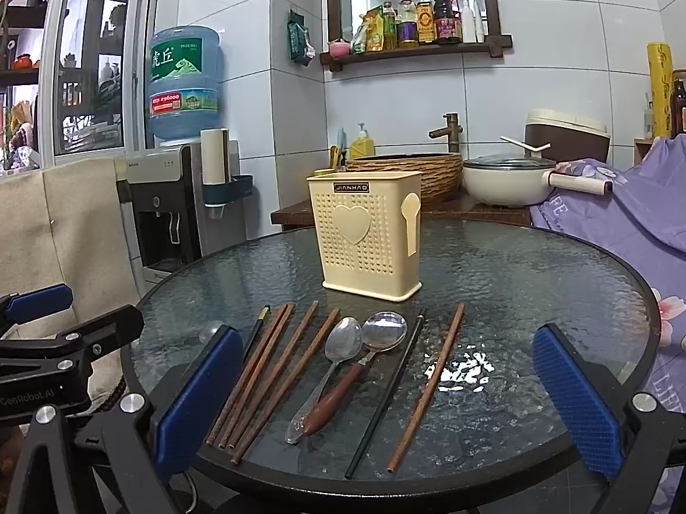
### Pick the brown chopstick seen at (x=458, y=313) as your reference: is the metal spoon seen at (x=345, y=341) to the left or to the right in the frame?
Left

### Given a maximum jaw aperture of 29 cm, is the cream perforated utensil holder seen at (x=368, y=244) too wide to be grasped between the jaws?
No

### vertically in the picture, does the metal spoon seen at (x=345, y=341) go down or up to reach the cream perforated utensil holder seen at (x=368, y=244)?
Up

